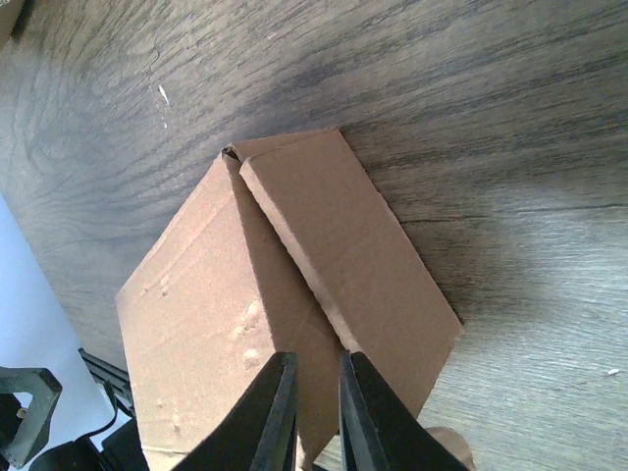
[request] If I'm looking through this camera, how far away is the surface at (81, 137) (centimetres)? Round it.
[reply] 30 centimetres
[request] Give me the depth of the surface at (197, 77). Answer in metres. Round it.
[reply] 0.18 metres
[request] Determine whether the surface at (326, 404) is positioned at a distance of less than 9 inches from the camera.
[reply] yes
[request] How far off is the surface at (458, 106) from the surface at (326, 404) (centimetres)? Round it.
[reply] 9 centimetres
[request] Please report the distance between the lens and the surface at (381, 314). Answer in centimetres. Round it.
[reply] 12 centimetres
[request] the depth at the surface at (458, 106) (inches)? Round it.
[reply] 5 inches
